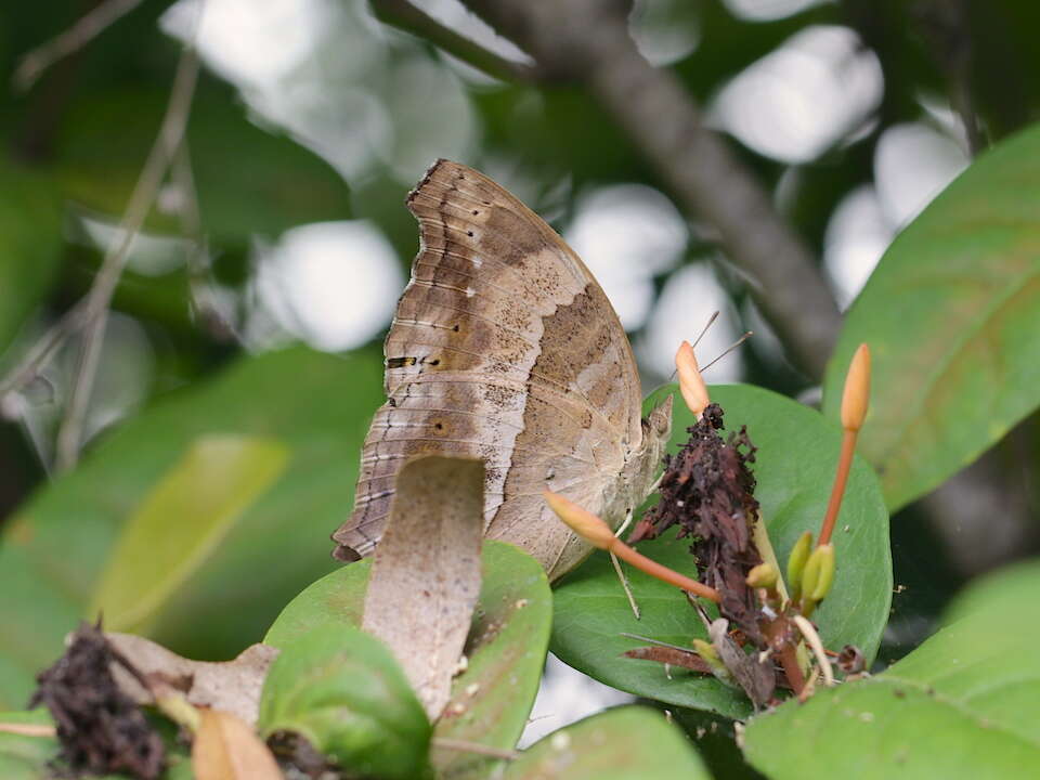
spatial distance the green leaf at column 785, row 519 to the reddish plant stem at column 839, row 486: 1.9 cm.
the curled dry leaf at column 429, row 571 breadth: 0.9 cm.
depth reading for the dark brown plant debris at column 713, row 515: 15.1 cm.
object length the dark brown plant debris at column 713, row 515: 2.0 cm.
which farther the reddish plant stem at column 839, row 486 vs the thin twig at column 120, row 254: The thin twig.
